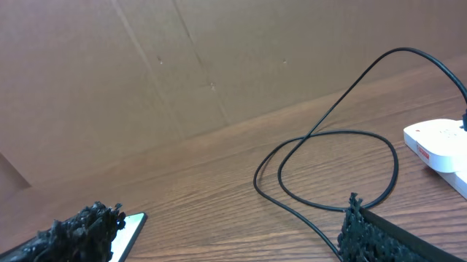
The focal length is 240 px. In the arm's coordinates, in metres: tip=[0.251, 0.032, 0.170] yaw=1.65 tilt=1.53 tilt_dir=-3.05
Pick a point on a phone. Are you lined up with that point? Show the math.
Phone: pixel (127, 235)
Spot straight below the gripper: below the image
Offset right in the image ≈ -0.264 m
Offset up in the image ≈ 0.205 m
Image right, in the arm's axes = (cos(yaw), sin(yaw)) = (cos(1.65), sin(1.65)) = (-0.079, 0.997)
Image up, in the arm's axes = (-sin(yaw), cos(yaw)) = (-0.997, -0.079)
Move = offset right × image right + offset up × image up = -0.264 × (-0.079, 0.997) + 0.205 × (-0.997, -0.079) = (-0.184, -0.279) m
Target = tip + move = (0.251, 0.032) + (-0.184, -0.279) = (0.067, -0.247) m
Distance to move = √((-0.184)² + (-0.279)²) = 0.334 m
Lined up (within 0.02 m)? 0.334 ≥ 0.02, so no
